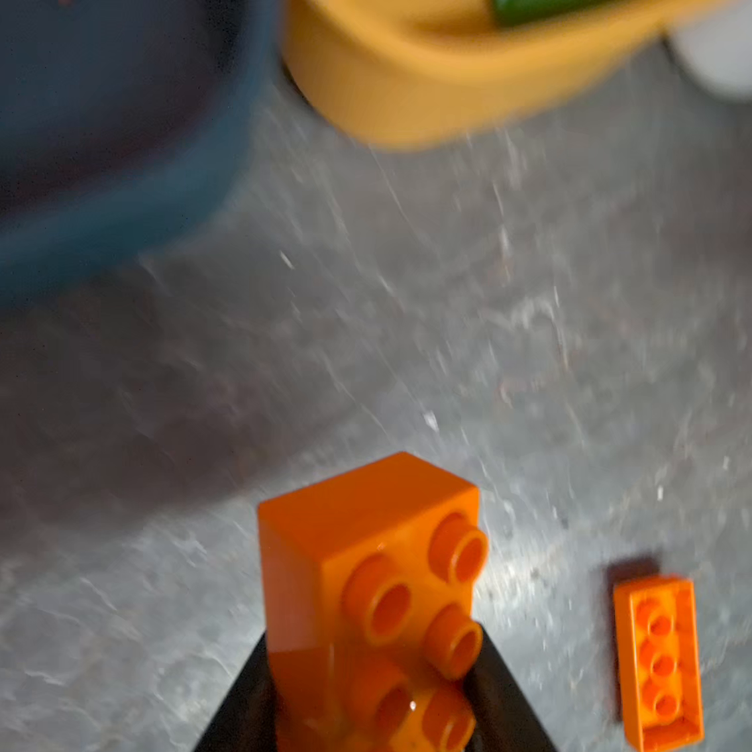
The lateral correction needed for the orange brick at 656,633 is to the right.
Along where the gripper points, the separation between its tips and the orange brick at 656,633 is 6.4 cm.
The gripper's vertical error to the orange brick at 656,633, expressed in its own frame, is 8.2 cm down.
